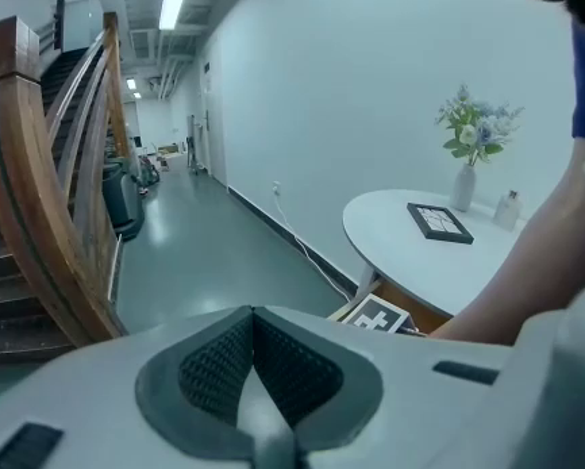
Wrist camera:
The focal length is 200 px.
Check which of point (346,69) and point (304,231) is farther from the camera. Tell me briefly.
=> Point (304,231) is the farther one.
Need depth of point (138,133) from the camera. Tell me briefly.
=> The camera is 9.6 feet from point (138,133).
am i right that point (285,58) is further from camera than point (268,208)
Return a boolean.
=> False
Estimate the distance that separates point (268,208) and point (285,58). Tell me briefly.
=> The distance is about 3.9 feet.
